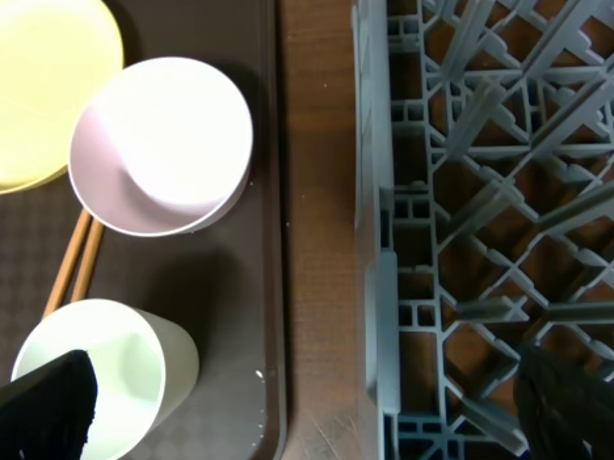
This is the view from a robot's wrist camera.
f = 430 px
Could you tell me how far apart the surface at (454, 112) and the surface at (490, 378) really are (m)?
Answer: Roughly 0.168 metres in a straight line.
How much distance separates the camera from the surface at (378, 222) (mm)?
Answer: Somewhere near 187 millimetres.
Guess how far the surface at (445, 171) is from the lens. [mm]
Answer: Somewhere near 279 millimetres.
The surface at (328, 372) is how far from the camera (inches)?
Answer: That's 10.5 inches.
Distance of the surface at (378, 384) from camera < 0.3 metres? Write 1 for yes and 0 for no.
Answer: 1
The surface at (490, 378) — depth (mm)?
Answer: 250 millimetres from the camera.
